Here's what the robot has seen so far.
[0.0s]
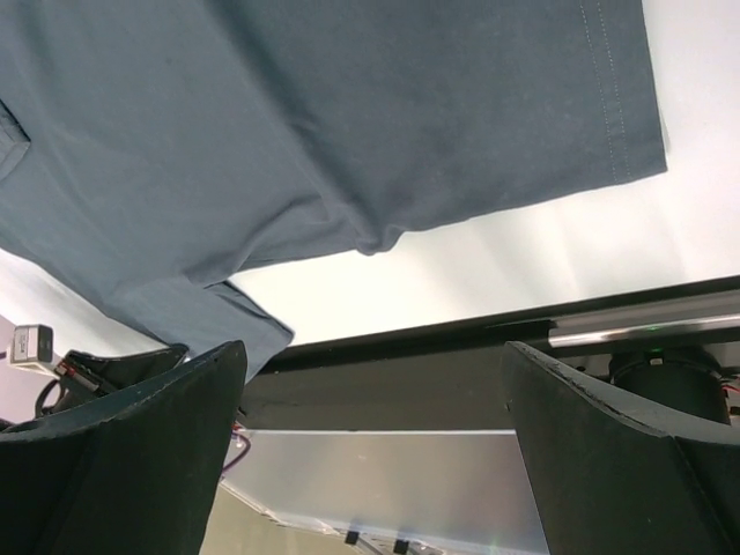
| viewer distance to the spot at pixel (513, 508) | 54.2 centimetres |
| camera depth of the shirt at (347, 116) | 26.4 centimetres |
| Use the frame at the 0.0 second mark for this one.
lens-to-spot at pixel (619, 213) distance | 25.3 centimetres |
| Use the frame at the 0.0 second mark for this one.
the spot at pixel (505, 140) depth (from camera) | 23.8 centimetres |
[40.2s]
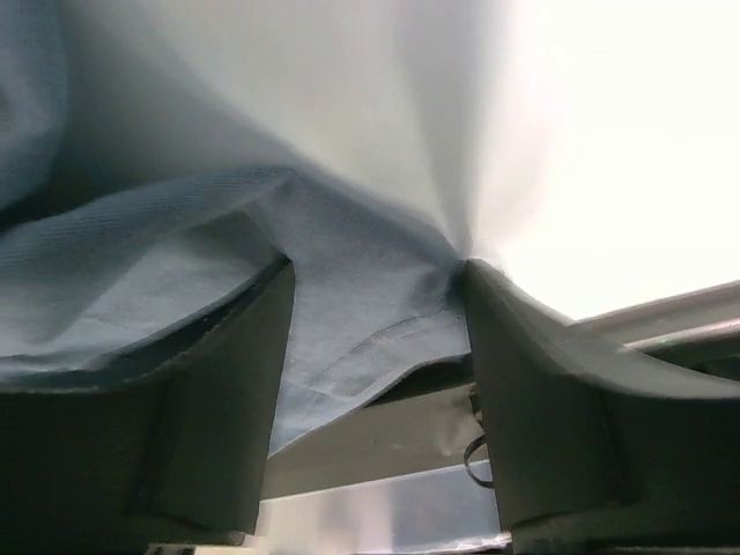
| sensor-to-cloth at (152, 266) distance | 14.5 centimetres |
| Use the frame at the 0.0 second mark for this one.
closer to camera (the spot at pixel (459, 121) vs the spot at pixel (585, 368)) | the spot at pixel (459, 121) |
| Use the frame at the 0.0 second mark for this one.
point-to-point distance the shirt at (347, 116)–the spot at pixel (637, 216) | 17.4 centimetres |
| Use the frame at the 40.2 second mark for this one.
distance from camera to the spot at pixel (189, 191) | 12.1 centimetres |
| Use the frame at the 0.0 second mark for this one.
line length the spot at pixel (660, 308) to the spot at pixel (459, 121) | 17.2 centimetres |
